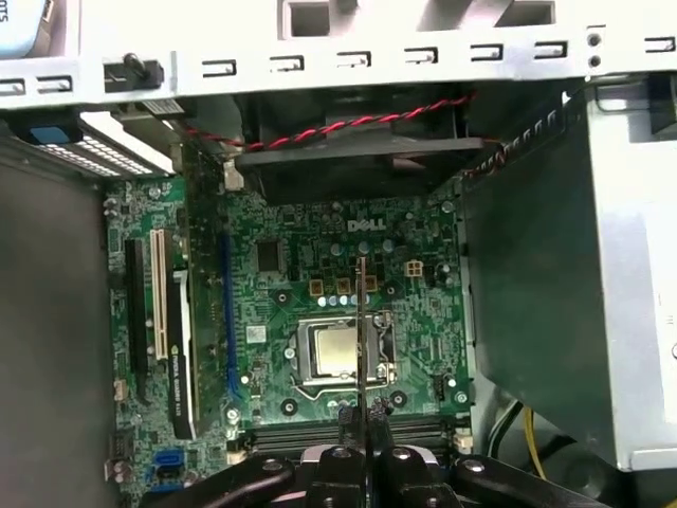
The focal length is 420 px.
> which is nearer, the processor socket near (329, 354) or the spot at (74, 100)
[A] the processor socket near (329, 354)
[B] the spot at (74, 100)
[B] the spot at (74, 100)
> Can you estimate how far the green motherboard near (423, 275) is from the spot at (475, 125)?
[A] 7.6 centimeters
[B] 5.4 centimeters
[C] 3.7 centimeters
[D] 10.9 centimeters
[D] 10.9 centimeters
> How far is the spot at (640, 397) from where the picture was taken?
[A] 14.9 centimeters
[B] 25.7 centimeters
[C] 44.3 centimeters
[A] 14.9 centimeters
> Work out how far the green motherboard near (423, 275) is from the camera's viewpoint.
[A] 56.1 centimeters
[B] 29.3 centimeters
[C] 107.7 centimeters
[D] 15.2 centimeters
[B] 29.3 centimeters
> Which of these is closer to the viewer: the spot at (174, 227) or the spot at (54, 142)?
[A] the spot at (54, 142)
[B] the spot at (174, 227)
[A] the spot at (54, 142)
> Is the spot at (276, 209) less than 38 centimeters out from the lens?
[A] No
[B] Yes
[B] Yes
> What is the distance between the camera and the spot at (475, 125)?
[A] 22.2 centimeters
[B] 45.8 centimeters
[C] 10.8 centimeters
[A] 22.2 centimeters
